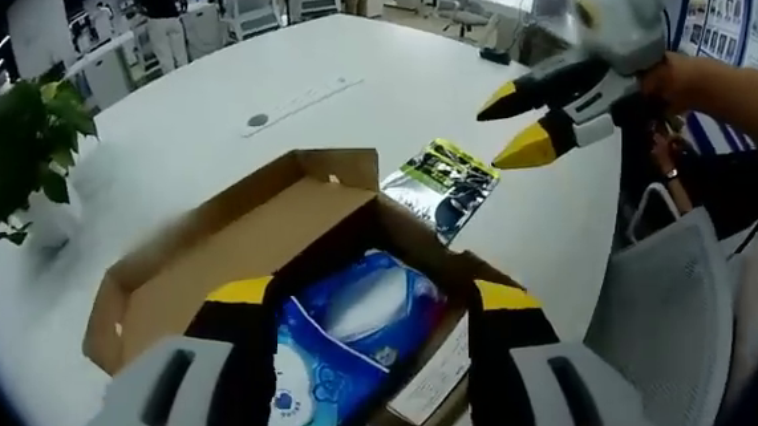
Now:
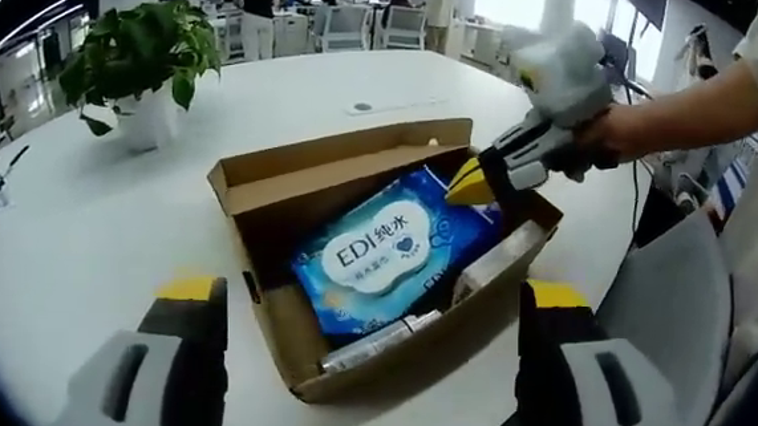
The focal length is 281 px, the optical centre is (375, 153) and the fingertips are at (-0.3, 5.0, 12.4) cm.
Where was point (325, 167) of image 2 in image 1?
[217, 242]
